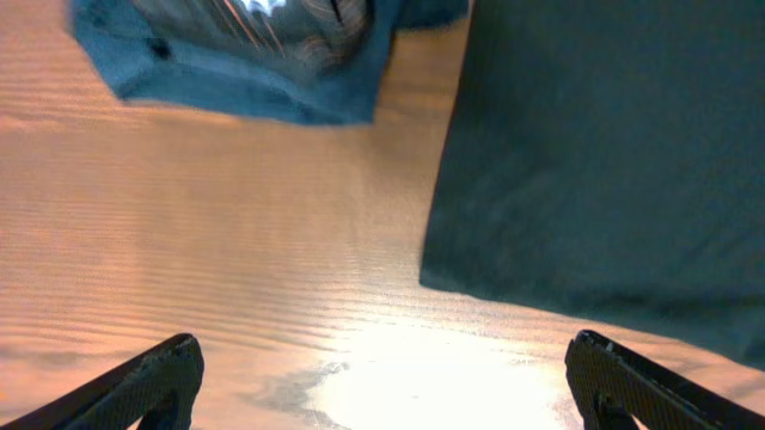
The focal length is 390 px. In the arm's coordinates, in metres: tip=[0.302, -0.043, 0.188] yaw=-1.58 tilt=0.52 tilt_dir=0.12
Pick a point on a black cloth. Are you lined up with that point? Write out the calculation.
Black cloth: at (595, 225)
Where the gripper would land: (403, 276)
Offset right in the image ≈ 0.140 m
Offset up in the image ≈ 0.040 m
Image right, in the arm's axes = (cos(yaw), sin(yaw)) = (cos(-1.58), sin(-1.58)) = (-0.009, -1.000)
Image up, in the arm's axes = (-sin(yaw), cos(yaw)) = (1.000, -0.009)
Move = offset right × image right + offset up × image up = 0.140 × (-0.009, -1.000) + 0.040 × (1.000, -0.009) = (0.039, -0.140) m
Goal = tip + move = (0.302, -0.043) + (0.039, -0.140) = (0.341, -0.183) m
Length of the move = √(0.039² + (-0.140)²) = 0.145 m
Lined up (within 0.02 m)? 0.145 ≥ 0.02, so no
